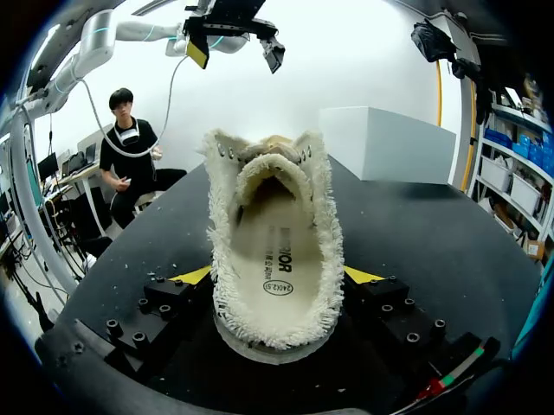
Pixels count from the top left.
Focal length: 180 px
The shoe at (x=272, y=259) sits 114 mm from the camera.
In this image, the depth of point (x=224, y=73) is roughly 1215 mm.
Of point (x=243, y=204) and point (x=325, y=61), the one with the larger depth is point (x=325, y=61).
Relative to the camera, point (x=423, y=289) sits at a depth of 103 mm.
Comparing how far point (x=188, y=226) and point (x=257, y=201) are from the camera, the nearer is point (x=257, y=201).
The z-distance from the camera to point (x=145, y=98) is 1189 mm.
